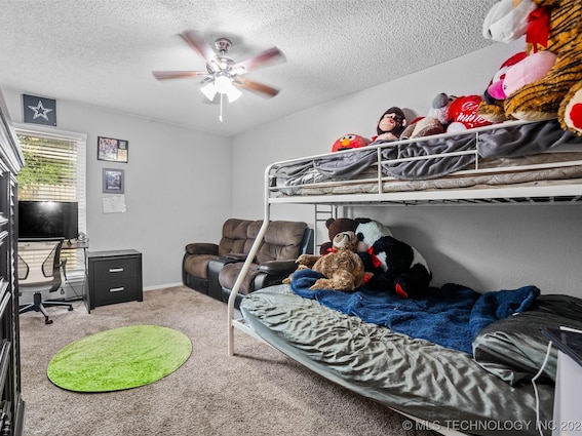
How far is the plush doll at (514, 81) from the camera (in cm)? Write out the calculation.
Opposite edges: (546, 50), (484, 119)
Real span ≈ 38.1 cm
Span in the image = √((546 - 484)² + (119 - 50)²) = 93 px
Focal length ≈ 290 px
Depth = focal length · real span / span in the image = 290 · 38.1 / 93 = 118.8 cm
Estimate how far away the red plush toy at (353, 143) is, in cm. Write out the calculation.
Opposite edges: (331, 147), (371, 140)
Real span ≈ 36.3 cm
Span in the image = √((371 - 331)² + (147 - 140)²) = 41 px
Depth = focal length · real span / span in the image = 290 · 36.3 / 41 = 256.8 cm
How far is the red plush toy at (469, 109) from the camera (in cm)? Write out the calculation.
Opposite edges: (449, 123), (491, 123)
Real span ≈ 29.2 cm
Span in the image = 491 - 449 = 42 px
Depth = focal length · real span / span in the image = 290 · 29.2 / 42 = 201.6 cm
